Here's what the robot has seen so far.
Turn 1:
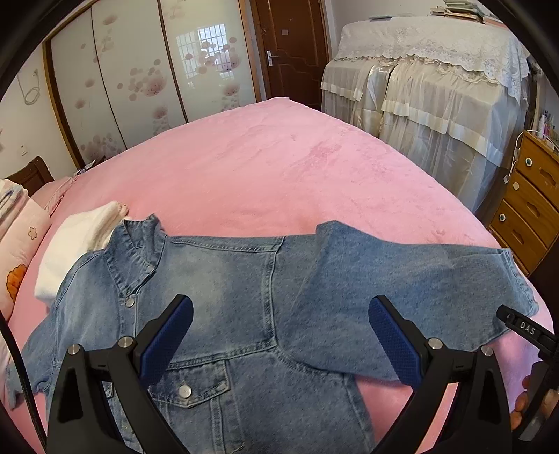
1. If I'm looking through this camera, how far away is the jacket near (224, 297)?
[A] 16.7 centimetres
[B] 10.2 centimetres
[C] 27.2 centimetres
C
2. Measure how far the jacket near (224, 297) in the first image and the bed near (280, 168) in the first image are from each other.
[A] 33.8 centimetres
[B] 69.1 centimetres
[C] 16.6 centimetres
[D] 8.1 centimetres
A
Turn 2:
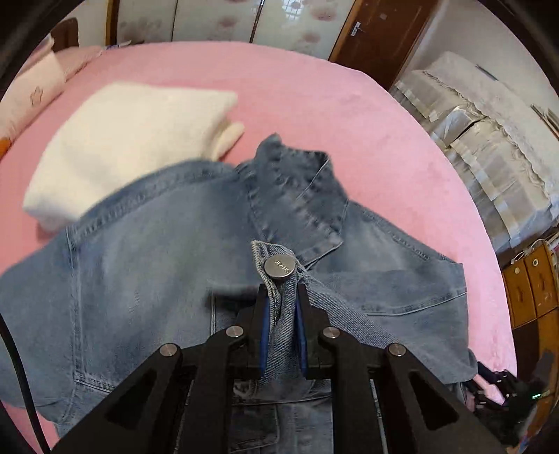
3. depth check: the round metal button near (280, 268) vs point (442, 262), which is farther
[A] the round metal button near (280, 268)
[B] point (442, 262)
B
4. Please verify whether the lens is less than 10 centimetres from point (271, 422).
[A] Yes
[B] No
B
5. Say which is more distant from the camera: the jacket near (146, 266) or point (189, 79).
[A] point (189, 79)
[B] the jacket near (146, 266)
A
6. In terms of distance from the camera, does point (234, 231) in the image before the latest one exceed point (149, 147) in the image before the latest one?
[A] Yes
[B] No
B
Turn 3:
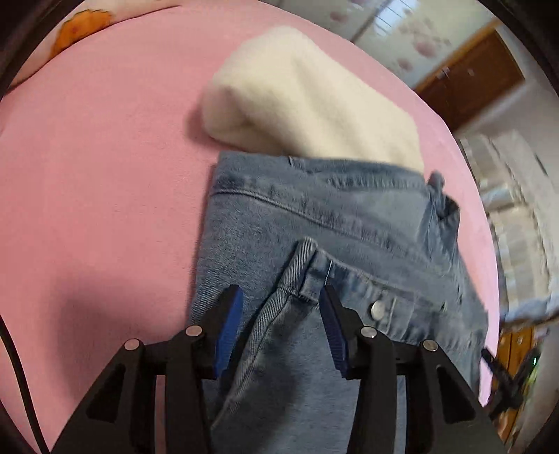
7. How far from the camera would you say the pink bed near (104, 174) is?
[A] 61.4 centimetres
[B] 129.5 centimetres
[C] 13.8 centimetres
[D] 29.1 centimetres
C
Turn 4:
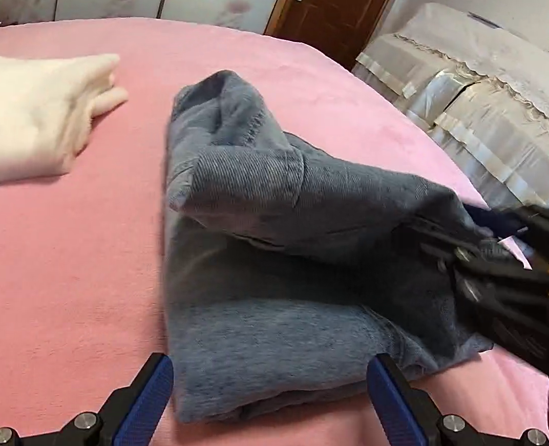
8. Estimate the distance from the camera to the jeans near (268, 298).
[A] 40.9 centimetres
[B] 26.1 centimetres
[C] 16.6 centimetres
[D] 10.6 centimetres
C
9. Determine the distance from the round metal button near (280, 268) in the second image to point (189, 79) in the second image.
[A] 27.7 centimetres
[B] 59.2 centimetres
B
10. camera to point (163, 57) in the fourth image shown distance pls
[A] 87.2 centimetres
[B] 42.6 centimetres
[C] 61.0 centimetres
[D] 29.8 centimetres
C
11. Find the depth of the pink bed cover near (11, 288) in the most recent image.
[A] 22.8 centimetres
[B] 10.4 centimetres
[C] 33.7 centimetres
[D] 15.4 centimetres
D
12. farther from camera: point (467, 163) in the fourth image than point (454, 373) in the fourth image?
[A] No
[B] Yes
B
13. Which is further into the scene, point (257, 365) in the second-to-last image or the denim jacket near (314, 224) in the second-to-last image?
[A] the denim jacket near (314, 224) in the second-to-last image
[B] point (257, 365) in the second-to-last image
A
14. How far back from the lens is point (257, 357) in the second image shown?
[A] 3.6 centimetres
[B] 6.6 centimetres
B
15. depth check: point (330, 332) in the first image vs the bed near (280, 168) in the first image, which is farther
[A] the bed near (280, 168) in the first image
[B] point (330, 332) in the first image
A
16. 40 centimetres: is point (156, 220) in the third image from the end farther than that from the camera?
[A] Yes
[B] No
B
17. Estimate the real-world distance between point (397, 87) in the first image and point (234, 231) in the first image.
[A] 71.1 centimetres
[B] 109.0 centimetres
B
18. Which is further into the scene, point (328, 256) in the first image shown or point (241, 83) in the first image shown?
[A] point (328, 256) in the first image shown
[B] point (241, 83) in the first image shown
B
